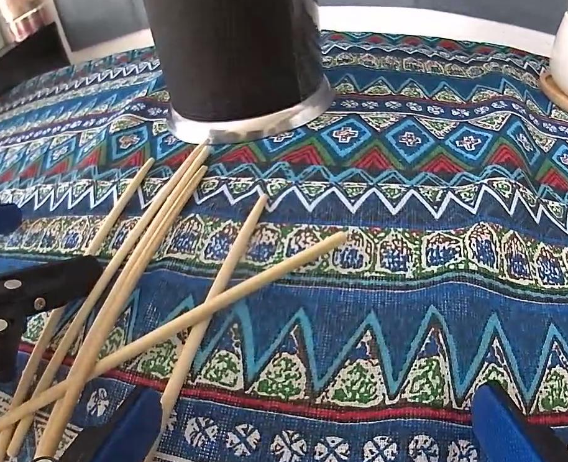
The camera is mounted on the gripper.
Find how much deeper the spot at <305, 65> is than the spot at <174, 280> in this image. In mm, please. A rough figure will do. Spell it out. sixty-one millimetres
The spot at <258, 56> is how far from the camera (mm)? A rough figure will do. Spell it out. one hundred ninety-seven millimetres
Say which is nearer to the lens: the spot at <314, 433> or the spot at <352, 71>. the spot at <314, 433>
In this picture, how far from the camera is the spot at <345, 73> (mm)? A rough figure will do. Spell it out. two hundred eighty millimetres
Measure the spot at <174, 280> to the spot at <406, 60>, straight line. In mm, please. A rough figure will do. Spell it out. two hundred sixty-four millimetres
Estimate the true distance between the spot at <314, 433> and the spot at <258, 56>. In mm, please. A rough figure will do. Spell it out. one hundred eighty-four millimetres
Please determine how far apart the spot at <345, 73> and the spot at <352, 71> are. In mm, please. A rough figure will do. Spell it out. six millimetres
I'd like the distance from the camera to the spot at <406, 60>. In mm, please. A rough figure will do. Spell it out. two hundred ninety-four millimetres
